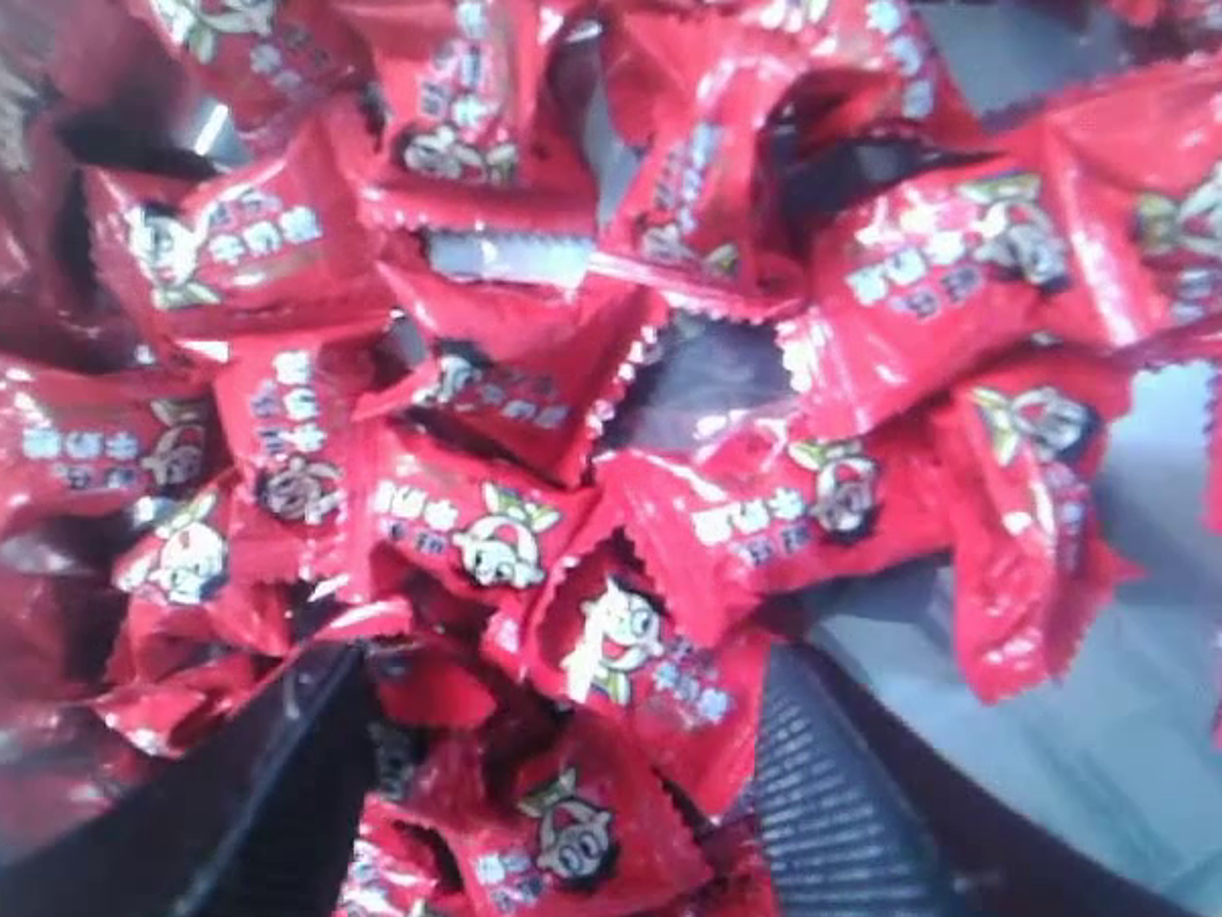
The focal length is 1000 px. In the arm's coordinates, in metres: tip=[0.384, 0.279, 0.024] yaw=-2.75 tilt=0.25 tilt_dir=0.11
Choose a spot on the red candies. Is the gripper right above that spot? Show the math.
Red candies: at (513, 539)
Going straight down, the gripper lands at: (593, 657)
Offset right in the picture ≈ -0.011 m
Offset up in the picture ≈ 0.016 m
Picture right, in the arm's axes = (cos(yaw), sin(yaw)) = (cos(-2.75), sin(-2.75)) = (-0.924, -0.382)
Picture up, in the arm's axes = (-sin(yaw), cos(yaw)) = (0.382, -0.924)
Move = offset right · picture right + offset up · picture up = -0.011 · (-0.924, -0.382) + 0.016 · (0.382, -0.924) = (0.016, -0.011) m
New position = tip + move = (0.384, 0.279) + (0.016, -0.011) = (0.400, 0.268) m
Length of the move = √(0.016² + (-0.011)²) = 0.019 m
Lined up (within 0.02 m)? 0.019 < 0.02, so yes
